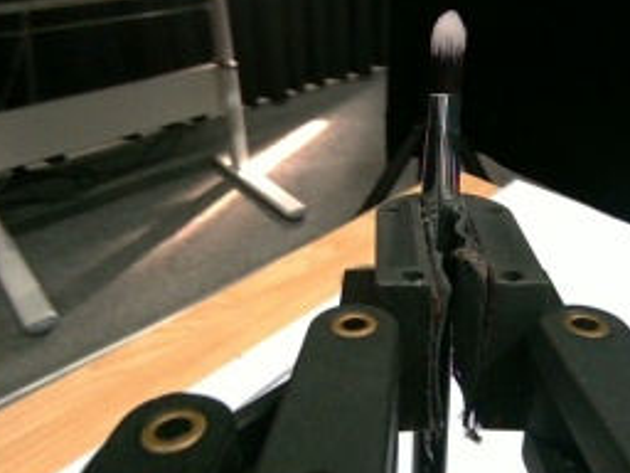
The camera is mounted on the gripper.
[INFO] estimated depth of the brush seen at (444,114): 11 cm
[INFO] the surface at (500,129) depth (from camera): 136 cm
[INFO] the surface at (188,6) to the brush seen at (444,114) dist: 194 cm
[INFO] the surface at (175,309) depth from viewpoint: 138 cm
[INFO] dist the surface at (559,166) to the surface at (500,129): 21 cm
[INFO] depth of the surface at (382,50): 275 cm
[INFO] farther from lens, the surface at (188,6) or the surface at (358,89): the surface at (358,89)
